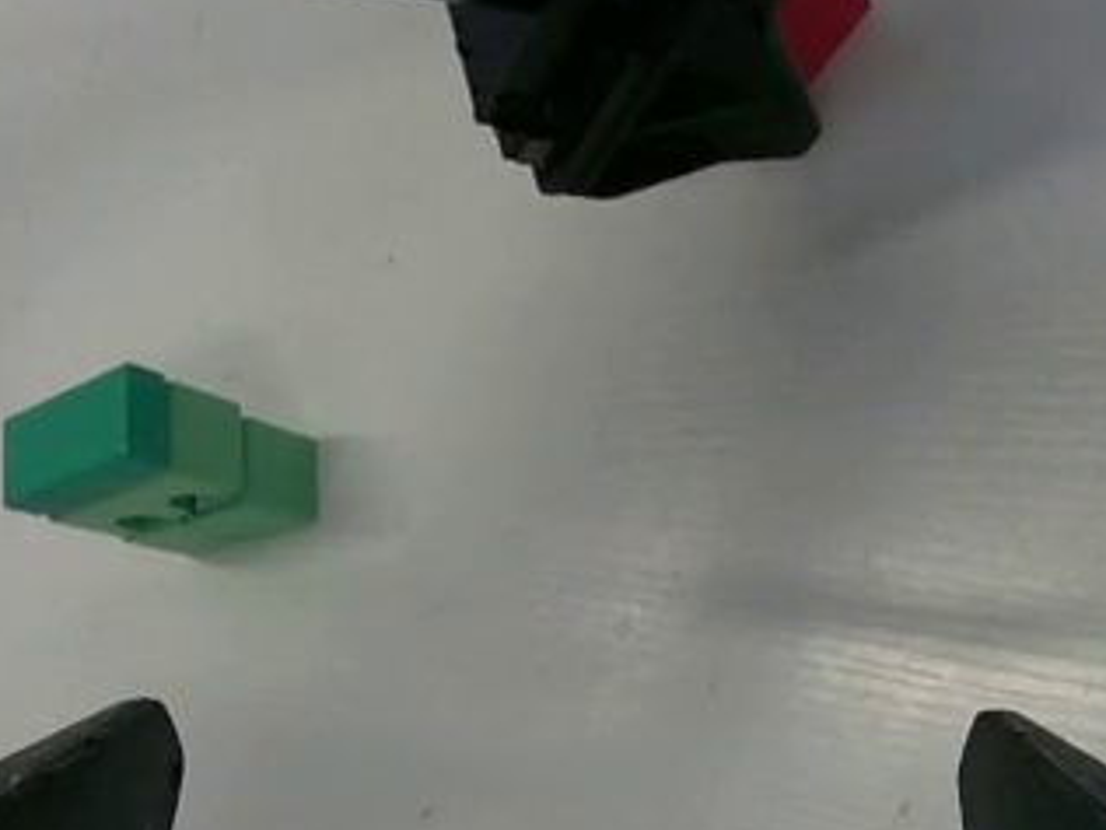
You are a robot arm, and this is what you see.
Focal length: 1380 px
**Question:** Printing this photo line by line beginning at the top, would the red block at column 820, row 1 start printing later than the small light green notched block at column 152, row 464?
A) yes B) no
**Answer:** B

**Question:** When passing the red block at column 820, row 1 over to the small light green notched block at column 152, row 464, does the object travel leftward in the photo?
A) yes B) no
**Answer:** A

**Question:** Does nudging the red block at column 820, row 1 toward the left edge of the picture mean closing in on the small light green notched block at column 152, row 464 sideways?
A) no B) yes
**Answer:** B

